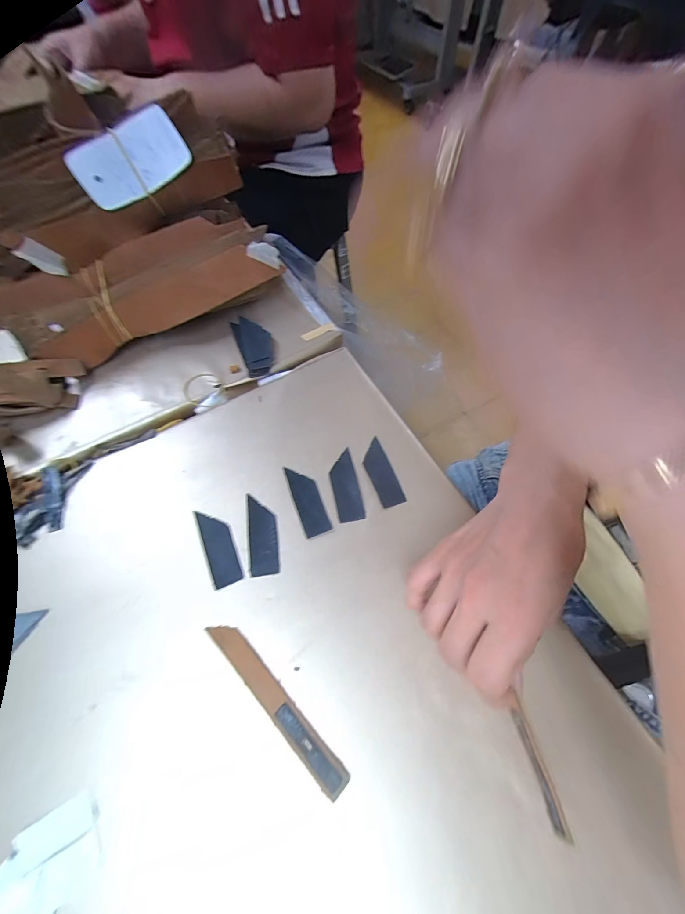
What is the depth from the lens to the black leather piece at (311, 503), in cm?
29.2
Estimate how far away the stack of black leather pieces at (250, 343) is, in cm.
36.6
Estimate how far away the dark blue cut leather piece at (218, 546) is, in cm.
27.6
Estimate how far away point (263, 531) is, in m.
0.279
